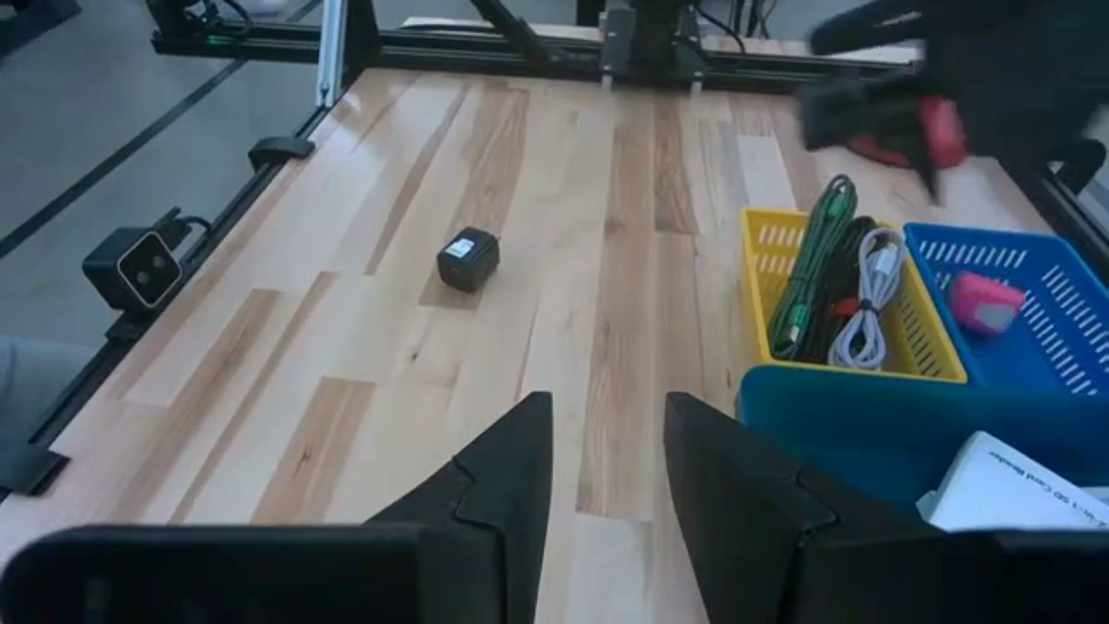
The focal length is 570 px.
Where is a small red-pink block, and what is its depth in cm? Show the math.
Pixel: (988, 302)
Opposite edges: (972, 328), (994, 277)
Size in pixels = sqrt((994 - 972)**2 + (328 - 277)**2) = 56 px
Actual size ~ 4.0 cm
Distance from the camera = focal length * actual size / size in pixels = 570 * 4.0 / 56 = 40.7 cm
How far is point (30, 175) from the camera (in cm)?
198.1
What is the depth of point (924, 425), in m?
0.318
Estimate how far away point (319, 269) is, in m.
0.447
